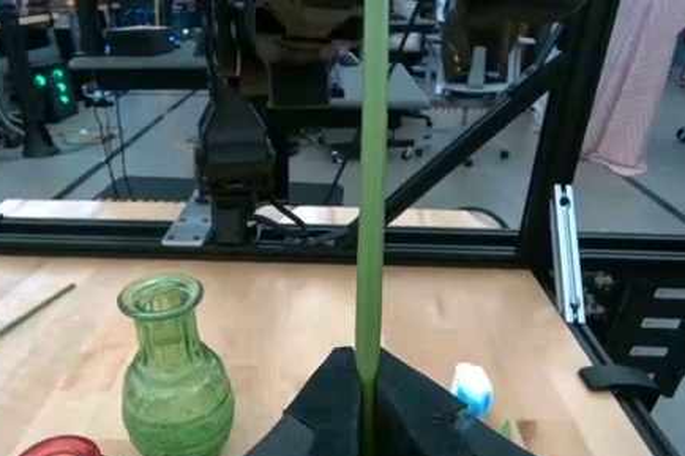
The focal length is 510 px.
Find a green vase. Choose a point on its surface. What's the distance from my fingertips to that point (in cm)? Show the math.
Where the fingertips would meet: at (357, 378), depth: about 11.0 cm
Green vase: at (177, 393), depth: about 32.0 cm
Forward = object depth - fingertip depth = 32.0 - 11.0 = 21.0 cm
Right of the fingertips: about -9.3 cm
Down from the fingertips: about 4.6 cm
Straight-line distance = sqrt(forward^2 + right^2 + down^2) = sqrt(21.0^2 + (-9.3)^2 + 4.6^2) = 23.4 cm
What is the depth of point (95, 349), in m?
0.481
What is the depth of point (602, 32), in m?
0.487
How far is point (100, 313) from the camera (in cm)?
53.1
